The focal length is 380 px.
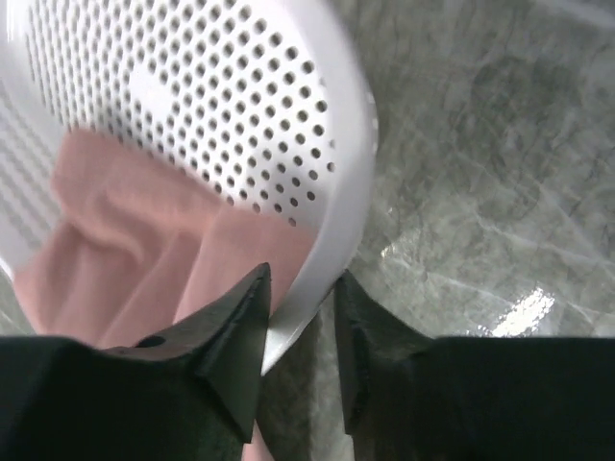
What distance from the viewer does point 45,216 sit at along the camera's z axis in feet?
0.785

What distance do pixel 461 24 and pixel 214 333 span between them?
161mm

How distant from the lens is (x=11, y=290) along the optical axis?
0.453m

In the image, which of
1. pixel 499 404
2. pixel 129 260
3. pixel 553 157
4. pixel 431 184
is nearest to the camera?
pixel 499 404

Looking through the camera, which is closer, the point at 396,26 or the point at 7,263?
the point at 396,26

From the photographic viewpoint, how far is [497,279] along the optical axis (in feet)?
0.604

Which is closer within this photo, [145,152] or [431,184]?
[431,184]

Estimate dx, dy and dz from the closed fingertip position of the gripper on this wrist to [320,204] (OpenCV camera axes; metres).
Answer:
(0.008, -0.029, 0.017)

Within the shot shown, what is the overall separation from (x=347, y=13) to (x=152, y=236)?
0.160 m

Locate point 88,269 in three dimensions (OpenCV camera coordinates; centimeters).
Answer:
(-13.5, 2.4, 22.3)

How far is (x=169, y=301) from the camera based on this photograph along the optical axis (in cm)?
20.4

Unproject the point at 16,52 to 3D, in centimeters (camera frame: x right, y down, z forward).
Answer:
(-20.0, -11.8, 25.1)

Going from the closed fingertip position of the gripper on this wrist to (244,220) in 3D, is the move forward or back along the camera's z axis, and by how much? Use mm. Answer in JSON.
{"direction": "forward", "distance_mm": 41}

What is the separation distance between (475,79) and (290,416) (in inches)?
9.95

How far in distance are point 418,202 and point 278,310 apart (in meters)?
0.097

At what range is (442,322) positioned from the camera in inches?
8.01

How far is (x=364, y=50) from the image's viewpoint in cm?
18.4

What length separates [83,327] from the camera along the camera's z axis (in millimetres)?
214

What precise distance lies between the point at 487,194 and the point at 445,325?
7.4 cm

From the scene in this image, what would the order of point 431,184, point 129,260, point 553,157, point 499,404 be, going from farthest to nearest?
point 129,260
point 431,184
point 553,157
point 499,404

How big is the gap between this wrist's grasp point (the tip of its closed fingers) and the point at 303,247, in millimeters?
25

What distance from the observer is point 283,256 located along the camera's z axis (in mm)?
175

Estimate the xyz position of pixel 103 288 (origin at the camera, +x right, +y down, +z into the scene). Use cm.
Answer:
(-12.3, 3.5, 21.8)

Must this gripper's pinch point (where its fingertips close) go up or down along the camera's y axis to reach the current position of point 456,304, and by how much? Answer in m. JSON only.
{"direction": "down", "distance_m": 0.022}

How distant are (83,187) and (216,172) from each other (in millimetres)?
98

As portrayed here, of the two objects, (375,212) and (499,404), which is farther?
(375,212)

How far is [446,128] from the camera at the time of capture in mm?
176
